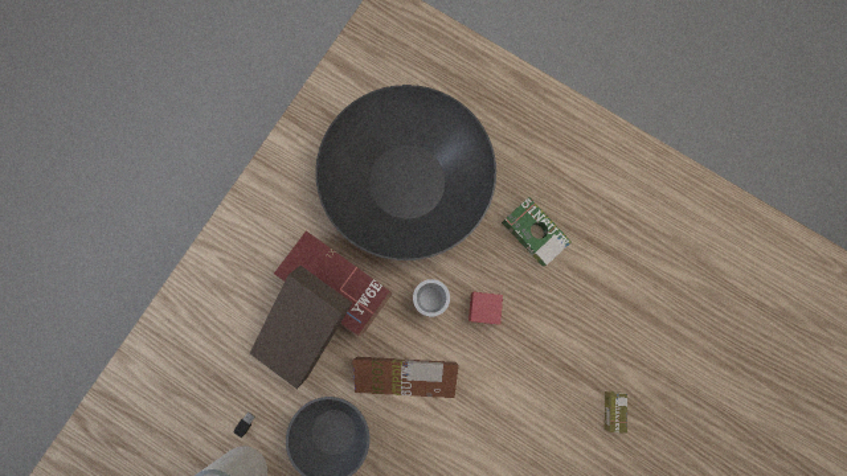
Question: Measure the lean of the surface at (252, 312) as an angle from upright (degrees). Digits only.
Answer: 90

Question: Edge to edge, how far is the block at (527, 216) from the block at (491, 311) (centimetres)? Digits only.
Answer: 7.5

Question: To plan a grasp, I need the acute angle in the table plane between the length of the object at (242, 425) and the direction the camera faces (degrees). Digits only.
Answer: 32

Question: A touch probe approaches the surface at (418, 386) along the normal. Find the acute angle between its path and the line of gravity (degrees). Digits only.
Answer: 48

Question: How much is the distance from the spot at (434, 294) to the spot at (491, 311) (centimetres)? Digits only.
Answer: 8.5

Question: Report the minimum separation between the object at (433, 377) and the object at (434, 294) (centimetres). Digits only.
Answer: 6.1

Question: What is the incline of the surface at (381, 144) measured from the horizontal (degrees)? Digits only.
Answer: 36

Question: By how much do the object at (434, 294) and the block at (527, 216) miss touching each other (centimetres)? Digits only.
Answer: 12.7

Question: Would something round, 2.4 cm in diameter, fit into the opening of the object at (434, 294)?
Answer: yes

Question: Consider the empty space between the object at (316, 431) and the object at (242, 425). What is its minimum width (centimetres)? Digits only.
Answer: 6.9

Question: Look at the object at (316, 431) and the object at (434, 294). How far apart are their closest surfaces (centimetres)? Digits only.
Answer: 14.5

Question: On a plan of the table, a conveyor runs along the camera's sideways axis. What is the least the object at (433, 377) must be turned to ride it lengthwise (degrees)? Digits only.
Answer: 3

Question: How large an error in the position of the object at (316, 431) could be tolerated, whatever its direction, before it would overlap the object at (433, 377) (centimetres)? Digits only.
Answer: 2.5

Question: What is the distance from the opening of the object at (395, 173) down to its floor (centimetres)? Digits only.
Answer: 6.0

